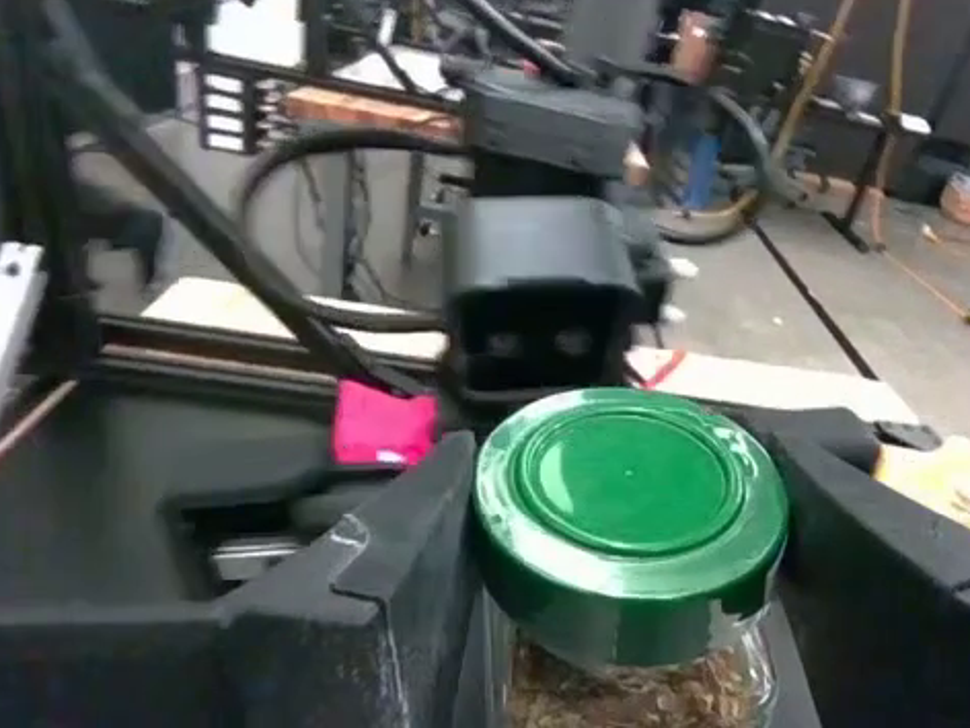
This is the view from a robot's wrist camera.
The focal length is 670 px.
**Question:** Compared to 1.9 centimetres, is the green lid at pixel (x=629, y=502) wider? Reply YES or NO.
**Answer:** YES

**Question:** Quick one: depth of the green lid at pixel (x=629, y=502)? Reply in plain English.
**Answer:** Depth: 8.6 centimetres.

